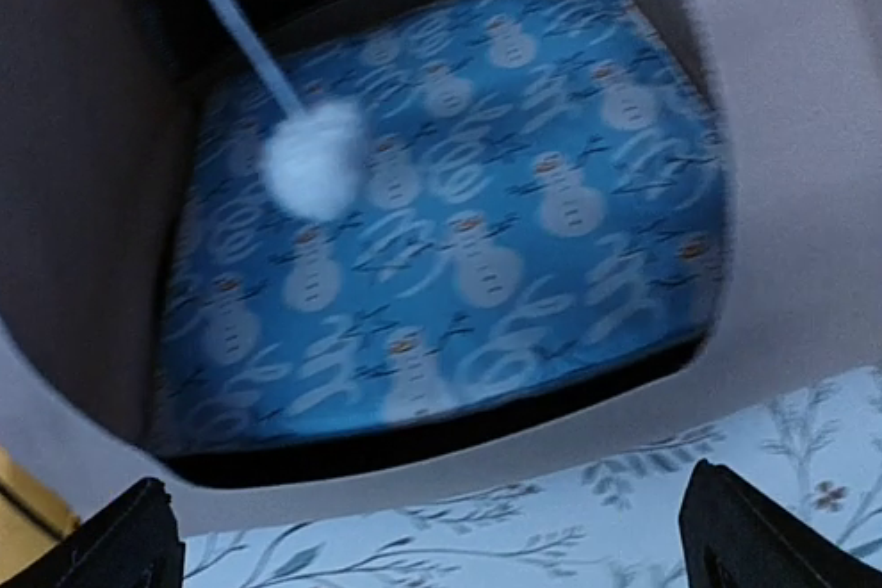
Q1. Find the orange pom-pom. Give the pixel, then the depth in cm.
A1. The camera can't see the orange pom-pom from here.

Q2. Point to a white pom-pom, then give the depth in cm.
A2. 316,159, 19.1 cm

Q3. Find a blue cushion. Give the pixel, then the depth in cm.
A3. 530,227, 30.4 cm

